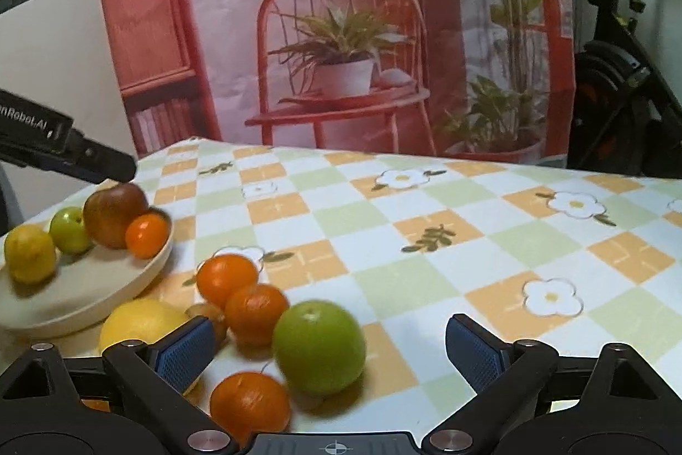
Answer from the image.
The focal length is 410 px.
> Starting your eye at the lemon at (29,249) in the image and moving it to the green apple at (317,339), does your gaze move left or right?
Right.
> If a gradient fades the image to black at its bottom edge, which of the lemon or the green apple would be dimmed more?
The green apple.
> Which direction, left or right, would you tug the lemon to get it farther from the middle of the image?
Left.
> Moving straight at a fixed speed, which of the green apple or the lemon would take the camera more seconds to touch?
The lemon.
> Advising a photographer using on-camera flash on two matching objects: which risks being overexposed, the green apple or the lemon?
The green apple.
